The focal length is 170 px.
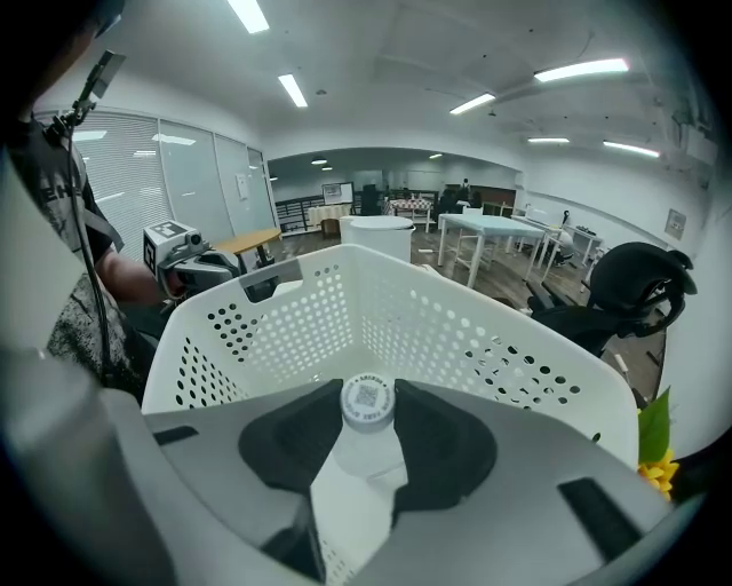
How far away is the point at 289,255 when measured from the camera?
129.95 inches

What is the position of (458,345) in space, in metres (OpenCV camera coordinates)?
(0.097, 0.054, 0.171)

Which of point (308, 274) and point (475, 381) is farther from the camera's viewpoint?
point (308, 274)

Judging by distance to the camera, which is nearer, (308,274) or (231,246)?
(308,274)

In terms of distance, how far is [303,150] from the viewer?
3.509m

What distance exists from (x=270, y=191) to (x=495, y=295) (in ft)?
17.437

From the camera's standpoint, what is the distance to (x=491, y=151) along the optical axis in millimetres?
3648

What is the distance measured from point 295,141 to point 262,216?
2.149 meters

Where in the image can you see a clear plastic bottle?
(358, 467)

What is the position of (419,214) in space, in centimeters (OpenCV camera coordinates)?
(154.9, -241.5, 481.8)

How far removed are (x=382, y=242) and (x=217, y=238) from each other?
2.862m

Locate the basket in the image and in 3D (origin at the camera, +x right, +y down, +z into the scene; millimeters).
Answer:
[297,314], at (-103, 28, 245)

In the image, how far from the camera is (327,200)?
145.16 inches

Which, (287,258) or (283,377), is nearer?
(283,377)

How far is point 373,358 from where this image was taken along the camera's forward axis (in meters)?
0.325

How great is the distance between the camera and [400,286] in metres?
0.212

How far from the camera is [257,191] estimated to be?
10.563ft

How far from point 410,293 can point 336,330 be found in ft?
0.512

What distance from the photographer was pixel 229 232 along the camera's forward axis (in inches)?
89.57
